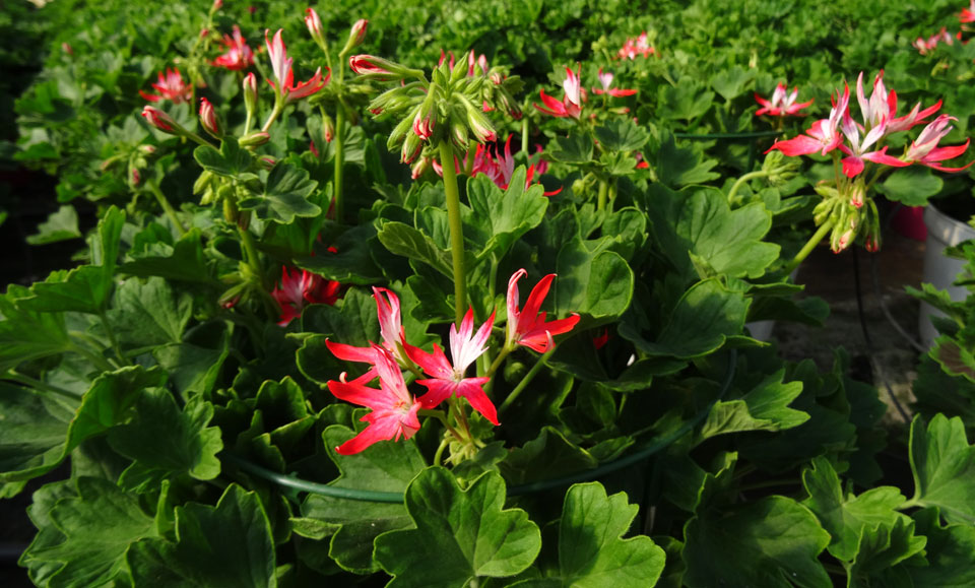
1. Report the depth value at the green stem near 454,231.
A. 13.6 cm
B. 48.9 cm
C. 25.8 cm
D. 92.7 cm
B
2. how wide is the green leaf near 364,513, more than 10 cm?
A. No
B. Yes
A
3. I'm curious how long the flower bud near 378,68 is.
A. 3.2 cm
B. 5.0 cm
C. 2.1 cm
A
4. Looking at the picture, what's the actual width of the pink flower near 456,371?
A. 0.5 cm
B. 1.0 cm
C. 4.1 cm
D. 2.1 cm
C
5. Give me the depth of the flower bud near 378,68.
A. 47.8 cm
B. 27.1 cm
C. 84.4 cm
A
